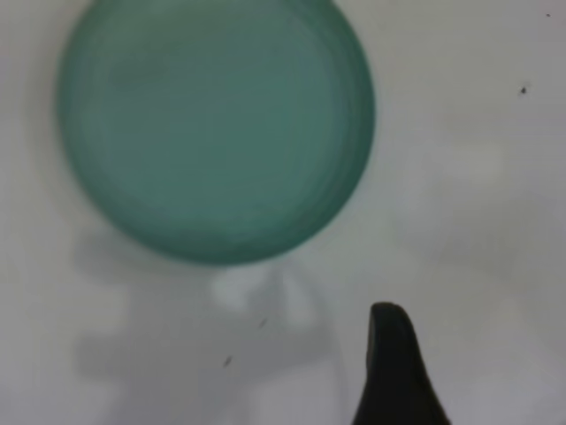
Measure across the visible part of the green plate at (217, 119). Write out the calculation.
Physical size ≈ 20.1 cm
Edges: (61, 131), (372, 131)
Size in the image = 372 - 61 = 311 px
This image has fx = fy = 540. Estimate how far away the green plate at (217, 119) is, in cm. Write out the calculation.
Depth = focal length * physical size / size in the image = 540 * 20.1 / 311 = 34.9 cm
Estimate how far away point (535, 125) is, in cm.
40.6
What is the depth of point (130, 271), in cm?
34.3
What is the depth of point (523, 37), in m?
0.410
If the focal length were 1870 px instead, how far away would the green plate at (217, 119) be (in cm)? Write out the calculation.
Depth = focal length * physical size / size in the image = 1870 * 20.1 / 311 = 120.9 cm
